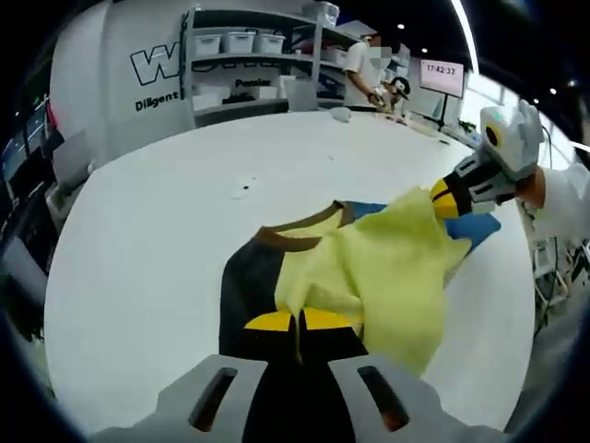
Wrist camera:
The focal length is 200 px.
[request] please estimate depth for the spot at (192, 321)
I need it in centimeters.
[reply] 14.9 cm.
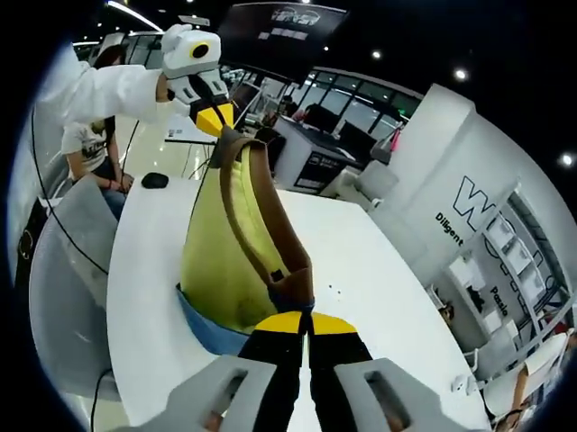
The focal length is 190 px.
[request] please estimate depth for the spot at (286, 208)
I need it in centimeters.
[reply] 74.7 cm.
